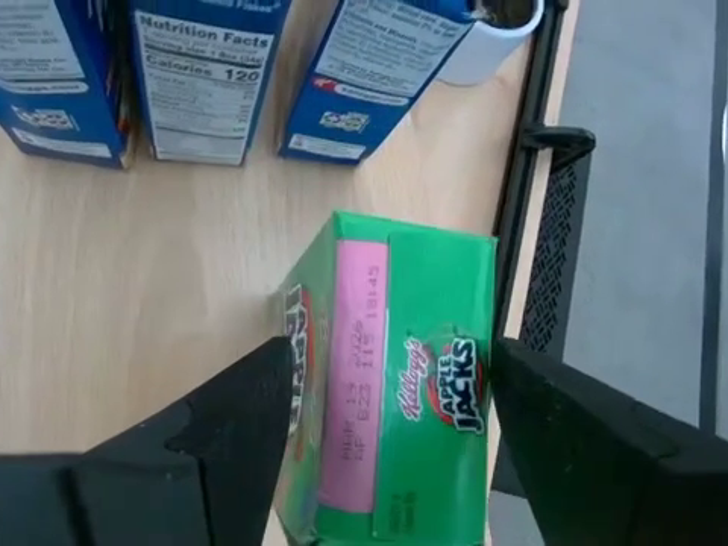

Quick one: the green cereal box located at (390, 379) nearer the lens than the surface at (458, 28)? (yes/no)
yes
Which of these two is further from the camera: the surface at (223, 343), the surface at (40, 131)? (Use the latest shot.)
the surface at (223, 343)
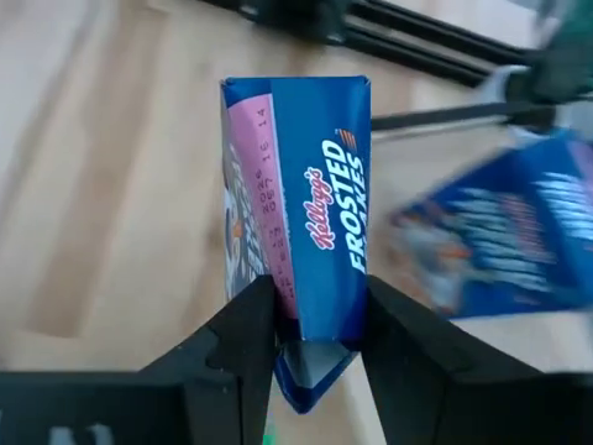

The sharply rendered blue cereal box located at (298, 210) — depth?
9.1 centimetres
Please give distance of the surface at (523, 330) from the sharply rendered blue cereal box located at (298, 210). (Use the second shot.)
26.8 centimetres
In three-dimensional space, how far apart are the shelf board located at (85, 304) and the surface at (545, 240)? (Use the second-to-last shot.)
73.1 centimetres
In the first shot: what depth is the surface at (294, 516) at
10.4 centimetres
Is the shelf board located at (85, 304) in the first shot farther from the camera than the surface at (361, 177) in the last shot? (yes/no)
yes
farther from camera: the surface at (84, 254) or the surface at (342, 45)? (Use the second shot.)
the surface at (342, 45)
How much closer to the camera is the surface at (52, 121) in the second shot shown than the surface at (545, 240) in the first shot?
41.8 centimetres
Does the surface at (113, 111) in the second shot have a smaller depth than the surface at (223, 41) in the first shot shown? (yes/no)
no
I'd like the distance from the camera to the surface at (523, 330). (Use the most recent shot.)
29.1 centimetres
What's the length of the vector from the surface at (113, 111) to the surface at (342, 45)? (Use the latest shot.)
28.8 centimetres
